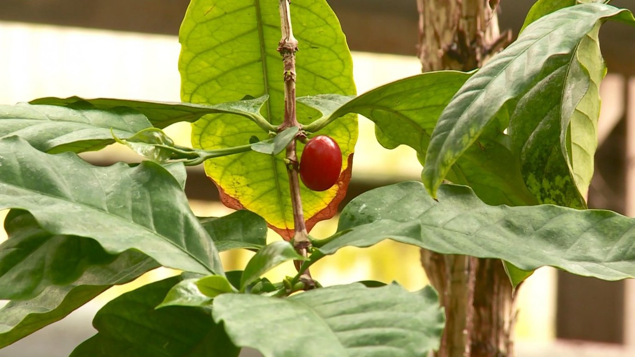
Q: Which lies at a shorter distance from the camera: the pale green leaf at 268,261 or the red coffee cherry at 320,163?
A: the pale green leaf
